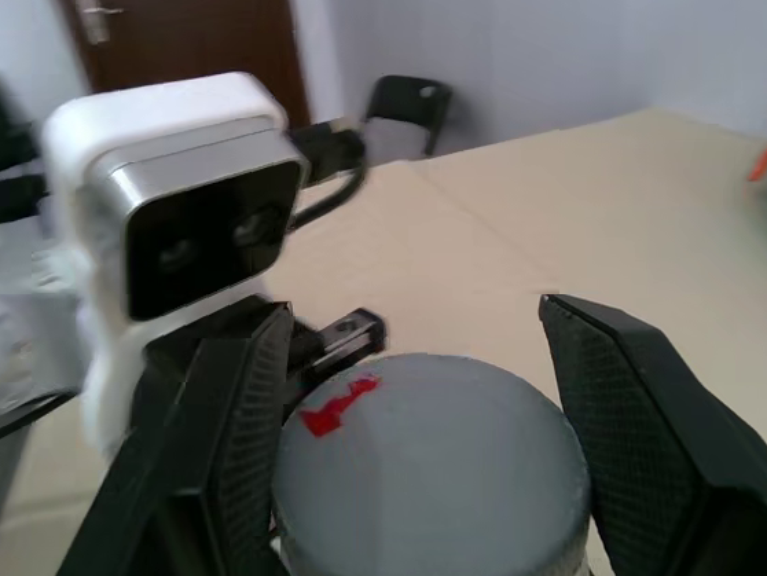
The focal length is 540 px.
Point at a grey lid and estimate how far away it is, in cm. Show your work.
Position in the image: (426, 472)
Edges: (274, 477), (588, 477)
Span in the image = 588 - 274 = 314 px
True span ≈ 4.7 cm
Distance = focal length · true span / span in the image = 540 · 4.7 / 314 = 8.1 cm
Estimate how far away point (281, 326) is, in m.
0.10
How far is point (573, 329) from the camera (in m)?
0.09
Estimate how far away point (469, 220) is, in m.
0.53
